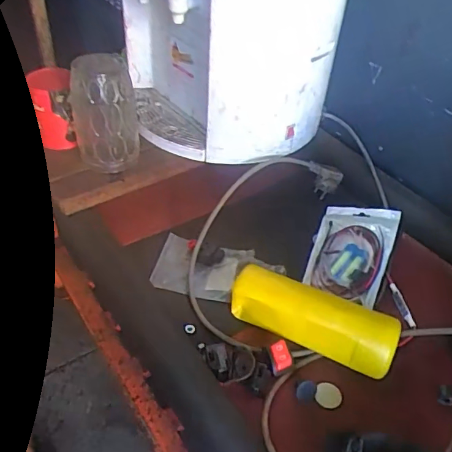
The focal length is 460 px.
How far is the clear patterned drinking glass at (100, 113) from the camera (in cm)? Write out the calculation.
Opposite edges: (94, 53), (115, 173)
True size ≈ 15.2 cm
Size in the image = √((115 - 94)² + (173 - 53)²) = 122 px
Depth = focal length × true size / size in the image = 460 × 15.2 / 122 = 57.3 cm
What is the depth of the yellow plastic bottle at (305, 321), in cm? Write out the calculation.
Opposite edges: (231, 290), (395, 352)
True size ≈ 18.2 cm
Size in the image = √((395 - 231)² + (352 - 290)²) = 175 px
Depth = focal length × true size / size in the image = 460 × 18.2 / 175 = 47.8 cm
